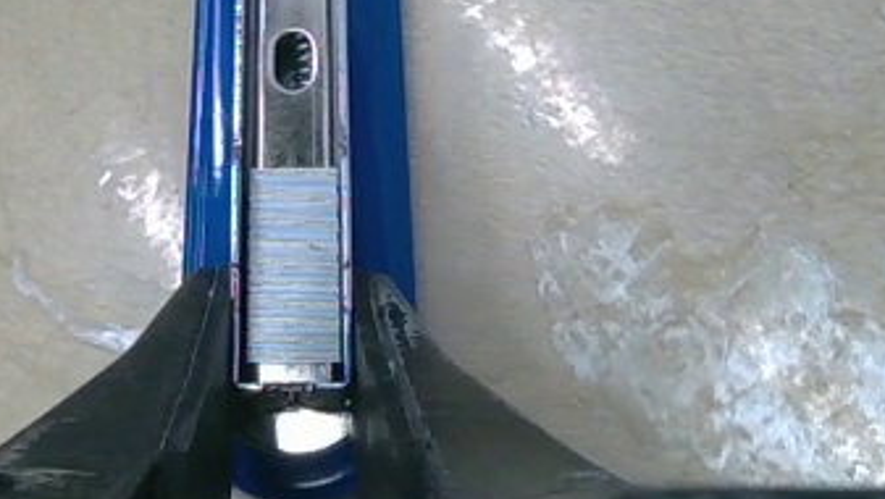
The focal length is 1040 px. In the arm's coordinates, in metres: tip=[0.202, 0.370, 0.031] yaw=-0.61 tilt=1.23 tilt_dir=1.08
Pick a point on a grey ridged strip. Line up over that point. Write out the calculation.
Grey ridged strip: pixel (292, 206)
Spot straight below the gripper: (294, 295)
Error right in the image ≈ 0.006 m
Error up in the image ≈ 0.008 m
Image right, in the arm's axes = (cos(yaw), sin(yaw)) = (cos(-0.61), sin(-0.61)) = (0.820, -0.573)
Image up, in the arm's axes = (-sin(yaw), cos(yaw)) = (0.573, 0.820)
Move = error right · image right + error up · image up = 0.006 · (0.820, -0.573) + 0.008 · (0.573, 0.820) = (0.010, 0.003) m
New position = tip + move = (0.202, 0.370) + (0.010, 0.003) = (0.212, 0.373) m
Length of the move = √(0.010² + 0.003²) = 0.010 m
Already lined up (within 0.02 m)? 0.010 < 0.02, so yes
